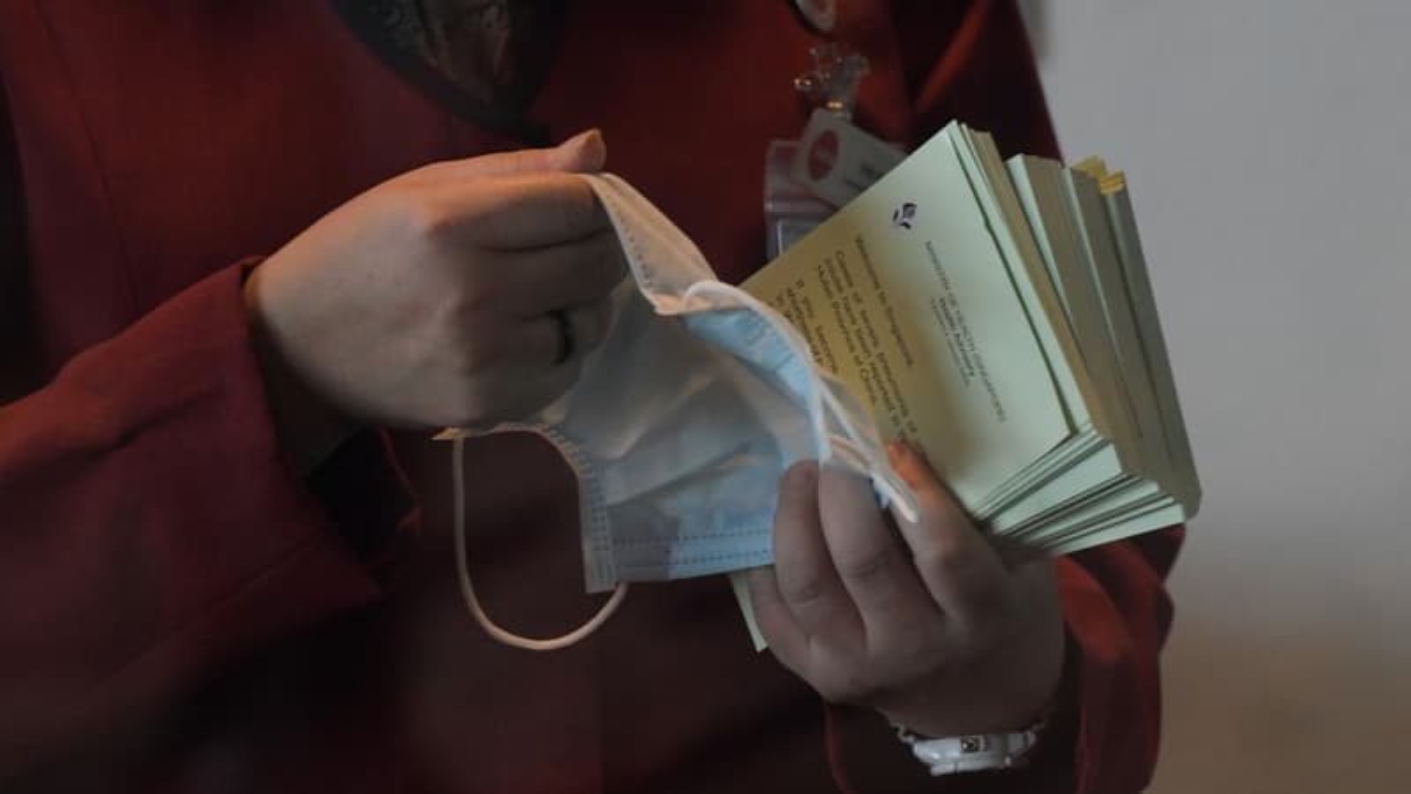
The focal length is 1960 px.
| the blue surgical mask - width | 0.14 meters |
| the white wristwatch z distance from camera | 0.65 meters |
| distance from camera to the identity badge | 0.65 meters |
